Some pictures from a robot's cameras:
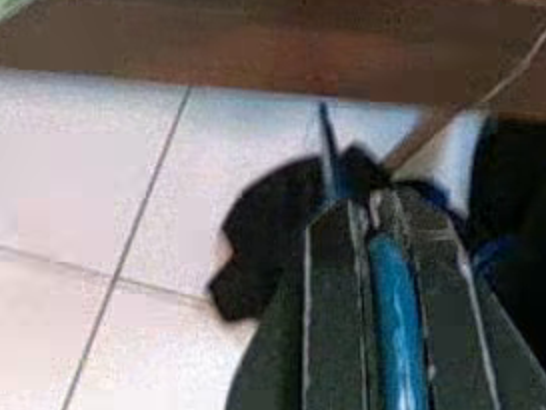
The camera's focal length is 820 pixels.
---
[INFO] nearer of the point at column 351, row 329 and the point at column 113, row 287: point at column 351, row 329
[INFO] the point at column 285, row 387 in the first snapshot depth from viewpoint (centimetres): 8.0
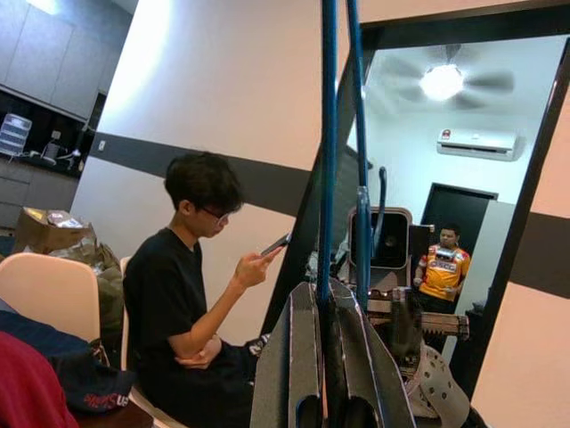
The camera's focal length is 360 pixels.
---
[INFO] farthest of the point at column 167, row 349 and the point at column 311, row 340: point at column 167, row 349
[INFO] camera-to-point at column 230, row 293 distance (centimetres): 97.3
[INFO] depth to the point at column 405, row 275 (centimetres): 26.3
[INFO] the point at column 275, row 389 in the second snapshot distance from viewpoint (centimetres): 6.9
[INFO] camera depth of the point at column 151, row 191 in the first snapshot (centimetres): 102.8
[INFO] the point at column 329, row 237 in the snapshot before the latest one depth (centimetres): 9.5
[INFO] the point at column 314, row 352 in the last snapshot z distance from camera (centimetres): 7.5
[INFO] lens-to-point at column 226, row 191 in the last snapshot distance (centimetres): 99.2
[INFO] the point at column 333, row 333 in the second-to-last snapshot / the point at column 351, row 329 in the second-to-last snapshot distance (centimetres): 0.2
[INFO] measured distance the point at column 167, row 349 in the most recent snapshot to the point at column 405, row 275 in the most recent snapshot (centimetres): 93.9
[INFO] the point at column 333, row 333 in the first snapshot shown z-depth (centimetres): 8.1
